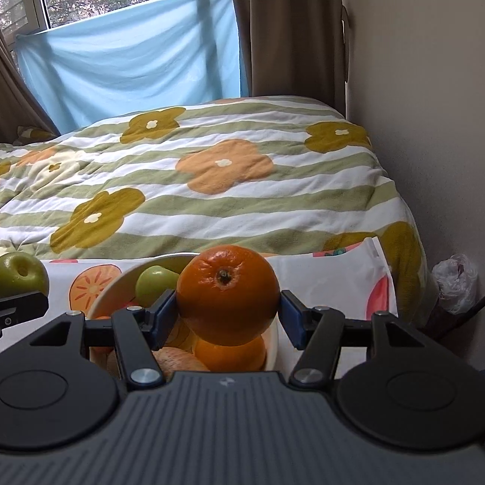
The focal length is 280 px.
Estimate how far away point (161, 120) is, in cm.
107.9
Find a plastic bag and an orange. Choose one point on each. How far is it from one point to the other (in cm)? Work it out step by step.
Plastic bag: pixel (455, 275), depth: about 52.9 cm
Orange: pixel (227, 290), depth: about 12.0 cm
Difference in the image plane: about 60.1 cm
Depth difference = 52.9 - 12.0 = 40.9 cm
Distance = sqrt(difference in the image plane^2 + depth difference^2) = sqrt(60.1^2 + 40.9^2) = 72.7 cm
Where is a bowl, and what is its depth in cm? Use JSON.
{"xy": [117, 295], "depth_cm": 29.5}
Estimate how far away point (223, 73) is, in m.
1.341
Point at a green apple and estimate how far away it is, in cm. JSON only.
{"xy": [154, 280], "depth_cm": 26.9}
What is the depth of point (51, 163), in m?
0.990
